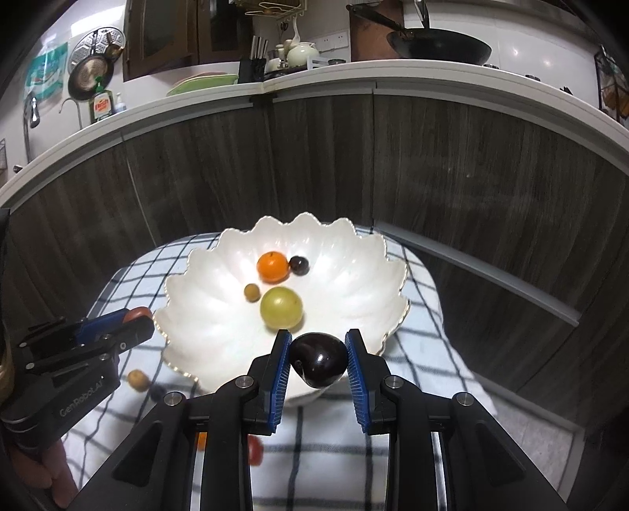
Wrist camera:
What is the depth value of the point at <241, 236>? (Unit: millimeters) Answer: 351 mm, roughly.
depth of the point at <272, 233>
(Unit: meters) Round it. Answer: Depth: 0.36 m.
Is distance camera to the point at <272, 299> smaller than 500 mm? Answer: yes
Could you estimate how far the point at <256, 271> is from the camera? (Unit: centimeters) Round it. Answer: 35 cm, roughly.
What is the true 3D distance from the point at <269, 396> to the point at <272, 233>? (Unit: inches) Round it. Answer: It comes to 12 in.
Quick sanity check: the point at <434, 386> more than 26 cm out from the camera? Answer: no
